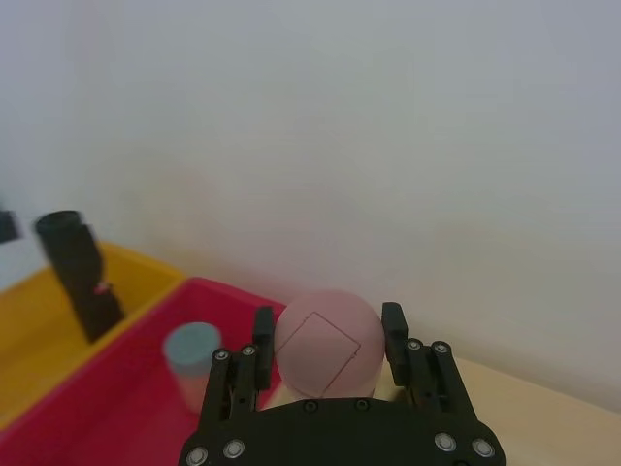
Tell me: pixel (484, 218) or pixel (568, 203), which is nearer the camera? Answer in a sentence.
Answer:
Pixel (568, 203) sits closer.
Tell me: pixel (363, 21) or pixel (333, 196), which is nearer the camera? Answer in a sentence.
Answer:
Pixel (363, 21) sits closer.
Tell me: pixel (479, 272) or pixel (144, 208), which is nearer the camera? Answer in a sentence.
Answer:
Pixel (479, 272) sits closer.
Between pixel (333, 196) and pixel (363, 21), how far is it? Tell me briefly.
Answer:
~161 mm
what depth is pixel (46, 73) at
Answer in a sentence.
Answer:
The depth is 543 mm.
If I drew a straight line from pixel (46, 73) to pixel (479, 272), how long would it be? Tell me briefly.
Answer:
About 629 mm apart.
